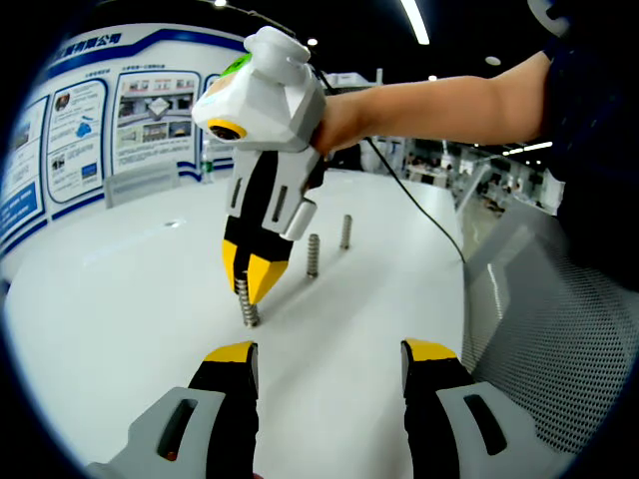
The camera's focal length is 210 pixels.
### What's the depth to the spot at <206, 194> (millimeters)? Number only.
697

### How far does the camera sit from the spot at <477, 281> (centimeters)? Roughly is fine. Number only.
28

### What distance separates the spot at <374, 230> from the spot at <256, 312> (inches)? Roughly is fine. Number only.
13

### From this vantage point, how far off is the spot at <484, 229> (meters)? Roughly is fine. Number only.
2.72

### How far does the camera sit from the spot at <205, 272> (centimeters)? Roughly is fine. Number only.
26

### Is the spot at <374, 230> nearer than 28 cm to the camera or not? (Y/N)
N

